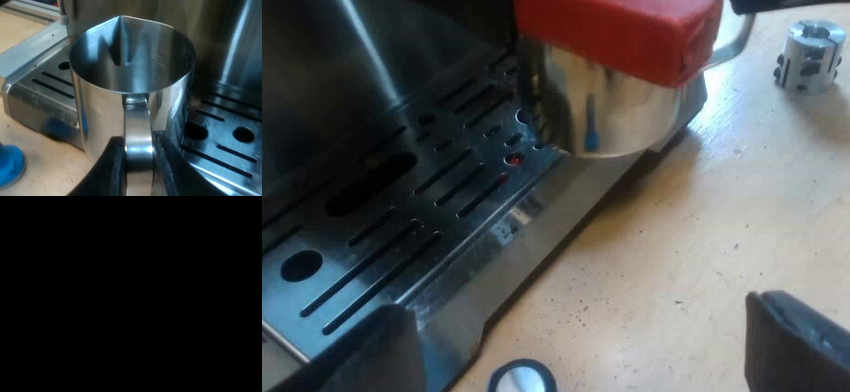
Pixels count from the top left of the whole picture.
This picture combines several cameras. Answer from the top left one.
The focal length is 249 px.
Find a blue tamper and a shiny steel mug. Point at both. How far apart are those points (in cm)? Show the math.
Blue tamper: at (10, 163), depth ≈ 26.9 cm
Shiny steel mug: at (131, 78), depth ≈ 23.3 cm
Offset in the image plane ≈ 15.7 cm
Depth offset = 26.9 − 23.3 = 3.6 cm
Total distance = √(offset in the image plane² + depth offset²) = √(15.7² + 3.6²) = 16.1 cm
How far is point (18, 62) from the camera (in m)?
0.345
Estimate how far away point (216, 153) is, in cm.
22.0
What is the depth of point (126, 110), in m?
0.125
